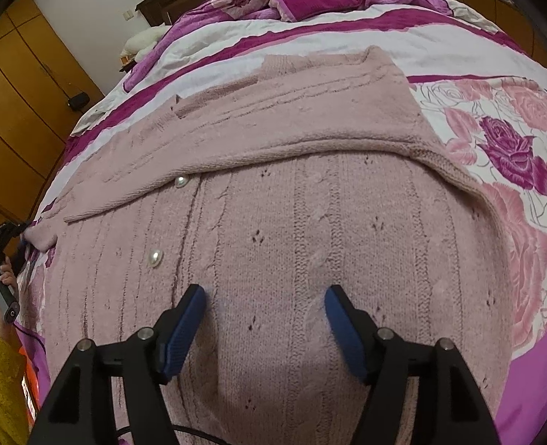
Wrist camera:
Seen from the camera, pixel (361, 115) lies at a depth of 6.3 inches.
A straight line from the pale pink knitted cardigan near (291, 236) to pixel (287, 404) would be 3.5 inches long.
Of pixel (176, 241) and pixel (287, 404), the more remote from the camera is pixel (176, 241).
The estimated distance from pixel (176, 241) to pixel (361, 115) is 6.7 inches.
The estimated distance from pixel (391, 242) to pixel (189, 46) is 27.0 inches.
